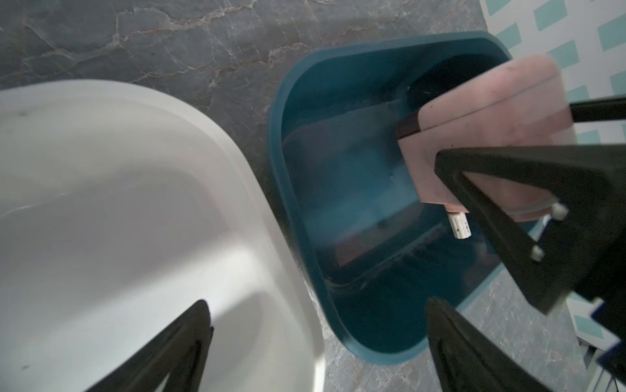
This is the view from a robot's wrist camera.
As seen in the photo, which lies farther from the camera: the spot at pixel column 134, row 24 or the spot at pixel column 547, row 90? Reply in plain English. Measured from the camera, the farther of the spot at pixel column 134, row 24 and the spot at pixel column 547, row 90 is the spot at pixel column 134, row 24.
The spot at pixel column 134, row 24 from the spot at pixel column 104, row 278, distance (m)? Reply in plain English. The real-world distance between the spot at pixel column 134, row 24 and the spot at pixel column 104, row 278 is approximately 0.143 meters.
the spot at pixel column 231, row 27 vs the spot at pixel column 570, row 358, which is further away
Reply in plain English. In this photo, of the spot at pixel column 231, row 27 and the spot at pixel column 570, row 358, the more distant one is the spot at pixel column 570, row 358.
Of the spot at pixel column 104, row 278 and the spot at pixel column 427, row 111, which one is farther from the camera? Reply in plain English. From the camera's viewpoint, the farther of the spot at pixel column 427, row 111 and the spot at pixel column 104, row 278 is the spot at pixel column 427, row 111.
